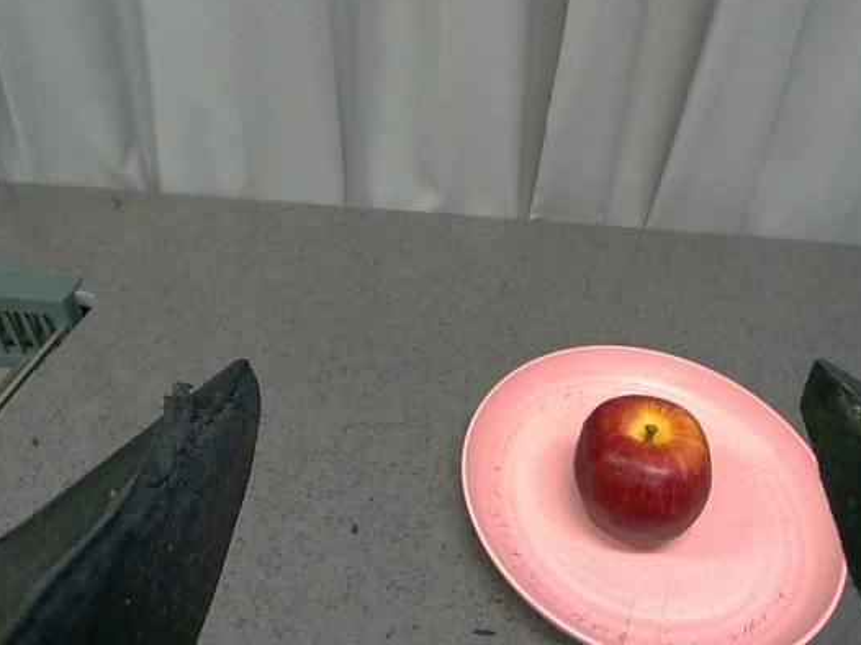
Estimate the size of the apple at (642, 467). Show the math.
Actual span: about 8.4 cm
Edges: (642, 395), (642, 547)
Span in pixels = 547 - 395 = 152 px
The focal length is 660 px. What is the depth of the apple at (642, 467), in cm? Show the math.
Depth = focal length * actual span / span in pixels = 660 * 8.4 / 152 = 36.5 cm
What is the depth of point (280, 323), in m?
0.547
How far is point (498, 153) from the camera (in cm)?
67.2
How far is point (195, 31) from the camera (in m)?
0.622
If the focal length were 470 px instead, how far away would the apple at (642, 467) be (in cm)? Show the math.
Depth = focal length * actual span / span in pixels = 470 * 8.4 / 152 = 26.0 cm
